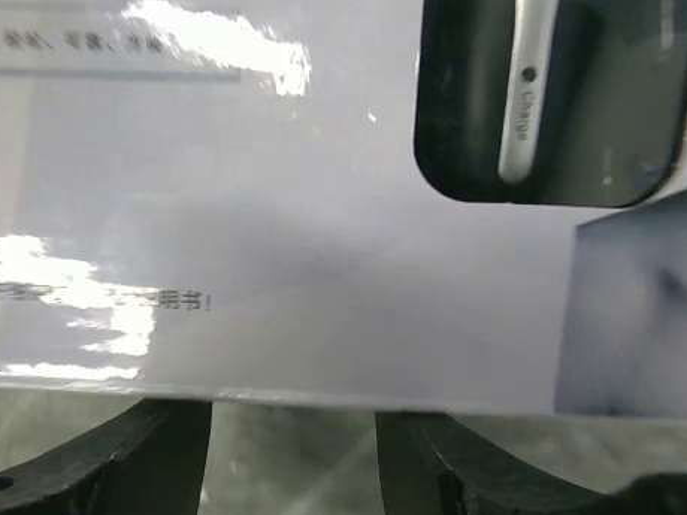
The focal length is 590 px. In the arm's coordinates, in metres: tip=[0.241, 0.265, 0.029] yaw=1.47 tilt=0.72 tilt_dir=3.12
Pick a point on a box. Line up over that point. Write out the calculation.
Box: pixel (115, 170)
Spot straight below the gripper: (290, 378)
Gap right in the picture ≈ -0.030 m
Gap up in the picture ≈ 0.050 m
Picture right, in the arm's axes = (cos(yaw), sin(yaw)) = (cos(1.47), sin(1.47)) = (0.101, 0.995)
Picture up, in the arm's axes = (-sin(yaw), cos(yaw)) = (-0.995, 0.101)
Move = gap right × picture right + gap up × picture up = -0.030 × (0.101, 0.995) + 0.050 × (-0.995, 0.101) = (-0.053, -0.025) m
New position = tip + move = (0.241, 0.265) + (-0.053, -0.025) = (0.188, 0.240) m
Length of the move = √((-0.053)² + (-0.025)²) = 0.059 m
Lined up before the move (within 0.02 m)? 0.059 ≥ 0.02, so no
